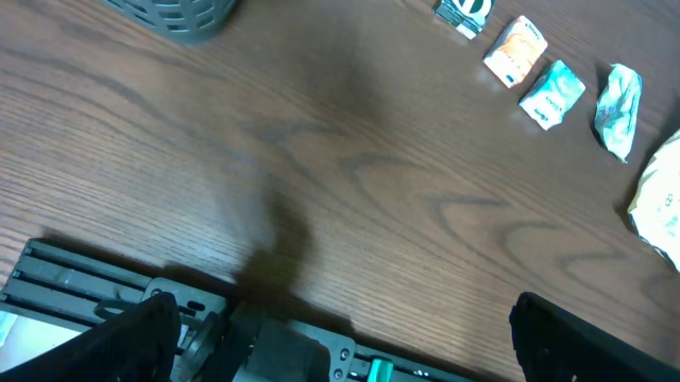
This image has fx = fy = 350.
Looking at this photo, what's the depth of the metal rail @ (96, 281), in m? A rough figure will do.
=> approx. 0.30 metres
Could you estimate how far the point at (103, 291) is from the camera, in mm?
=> approx. 299 millimetres
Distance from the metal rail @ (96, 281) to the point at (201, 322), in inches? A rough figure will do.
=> approx. 4 inches
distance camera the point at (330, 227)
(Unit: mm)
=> approx. 373 millimetres
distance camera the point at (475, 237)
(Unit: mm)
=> approx. 413 millimetres
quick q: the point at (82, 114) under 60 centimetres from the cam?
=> yep
